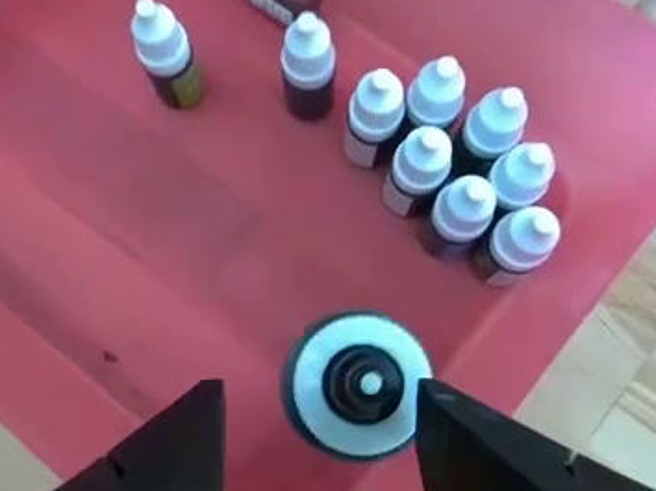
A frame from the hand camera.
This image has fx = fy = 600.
- I want a half-size crop that includes the white cap at x=438, y=86. Which half do I discard, left or right?
- left
- As the wrist camera sees it, which direction, left or right, takes the gripper away from contact with the white cap at x=438, y=86?
- left
